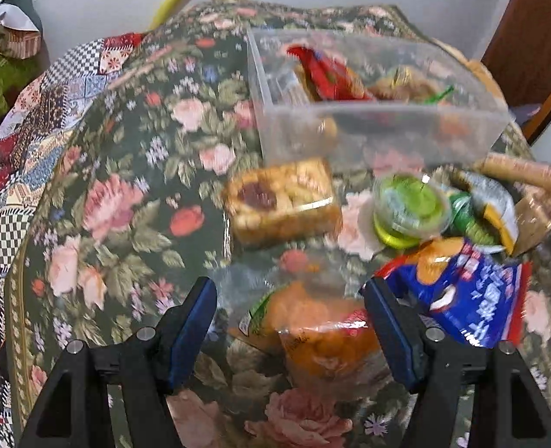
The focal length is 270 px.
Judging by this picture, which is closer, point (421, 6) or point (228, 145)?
point (228, 145)

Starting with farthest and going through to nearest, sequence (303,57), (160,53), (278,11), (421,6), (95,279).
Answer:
(421,6) > (278,11) > (160,53) > (303,57) > (95,279)

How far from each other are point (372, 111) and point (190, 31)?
363 mm

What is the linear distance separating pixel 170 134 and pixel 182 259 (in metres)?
0.130

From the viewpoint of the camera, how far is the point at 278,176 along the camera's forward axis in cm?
17.8

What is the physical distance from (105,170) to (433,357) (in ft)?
0.869

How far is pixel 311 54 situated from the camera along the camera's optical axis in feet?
0.659

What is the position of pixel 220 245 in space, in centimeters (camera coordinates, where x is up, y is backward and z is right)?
(-1.5, -18.6, -3.9)

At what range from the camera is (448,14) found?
110.0 centimetres

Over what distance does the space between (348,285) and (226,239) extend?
0.295 feet

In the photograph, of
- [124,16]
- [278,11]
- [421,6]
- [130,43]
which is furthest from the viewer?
[421,6]

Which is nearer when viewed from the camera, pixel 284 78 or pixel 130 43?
pixel 284 78

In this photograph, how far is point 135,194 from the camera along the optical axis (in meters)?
0.207

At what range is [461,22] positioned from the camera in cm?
114.5

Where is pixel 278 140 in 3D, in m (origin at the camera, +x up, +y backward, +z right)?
(0.053, -0.165, 0.001)

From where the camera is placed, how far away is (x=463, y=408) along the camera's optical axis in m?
0.104

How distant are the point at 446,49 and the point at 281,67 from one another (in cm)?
41.9

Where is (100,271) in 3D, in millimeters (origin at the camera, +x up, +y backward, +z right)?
(-37, -169, -134)

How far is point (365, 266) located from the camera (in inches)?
6.63

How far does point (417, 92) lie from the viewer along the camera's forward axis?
0.218 meters

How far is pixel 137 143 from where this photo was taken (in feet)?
0.733

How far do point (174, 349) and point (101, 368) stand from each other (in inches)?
1.09
